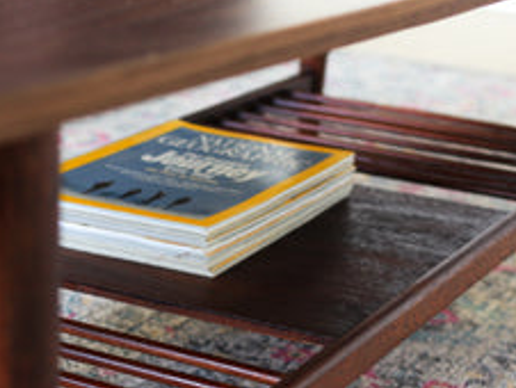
distance camera to the stack of books: 177 centimetres
depth reading for the spot at pixel (x=55, y=90): 118 centimetres
the spot at pixel (x=26, y=110) depth value: 117 centimetres
the stack of books at (x=195, y=195) / the spot at pixel (x=514, y=348) distance: 35 centimetres
